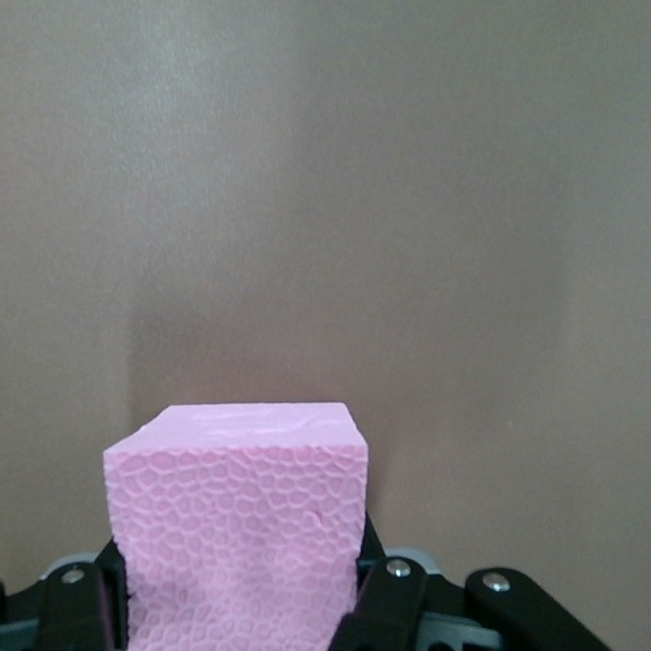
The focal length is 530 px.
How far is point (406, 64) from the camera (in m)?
0.176
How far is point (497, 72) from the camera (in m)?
0.177
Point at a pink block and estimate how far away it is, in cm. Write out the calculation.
Location: (238, 501)
Edge pixels: (113, 526), (362, 526)
Span in pixels = 362 - 113 = 249 px
Actual span ≈ 5.6 cm
Depth = focal length × actual span / span in pixels = 530 × 5.6 / 249 = 11.9 cm
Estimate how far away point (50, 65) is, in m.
0.176
